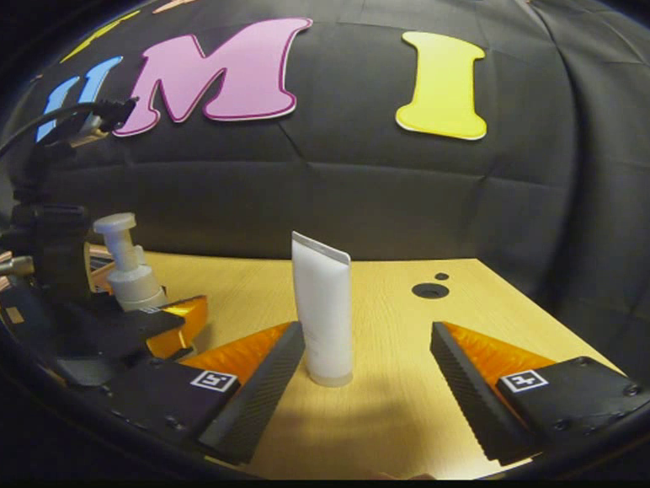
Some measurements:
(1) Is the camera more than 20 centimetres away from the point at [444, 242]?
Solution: yep
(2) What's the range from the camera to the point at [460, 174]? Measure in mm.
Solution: That's 409 millimetres.
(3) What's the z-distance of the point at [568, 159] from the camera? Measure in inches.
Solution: Roughly 13.6 inches.
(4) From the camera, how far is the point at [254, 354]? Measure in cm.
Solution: Approximately 10.6 centimetres.
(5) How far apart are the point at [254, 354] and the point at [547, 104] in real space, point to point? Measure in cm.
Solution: roughly 68.8 centimetres
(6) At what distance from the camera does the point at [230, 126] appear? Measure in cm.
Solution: The camera is 38.0 centimetres from the point at [230, 126].
